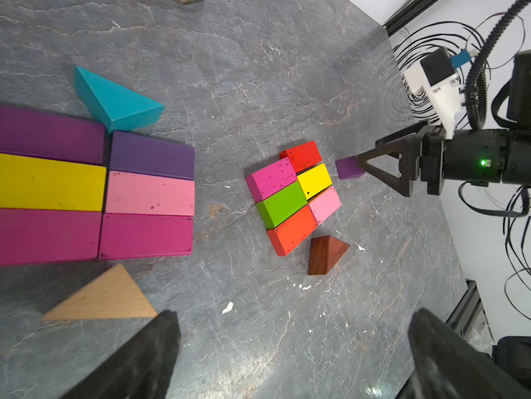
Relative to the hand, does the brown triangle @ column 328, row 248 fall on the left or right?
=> right
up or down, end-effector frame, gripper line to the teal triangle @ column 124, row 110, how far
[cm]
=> up: 4.9
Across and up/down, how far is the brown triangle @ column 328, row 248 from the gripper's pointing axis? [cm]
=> right: 4.1, down: 10.5
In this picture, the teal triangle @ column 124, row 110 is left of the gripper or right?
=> left
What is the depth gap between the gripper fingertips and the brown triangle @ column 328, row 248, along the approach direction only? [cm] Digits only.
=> 15.6
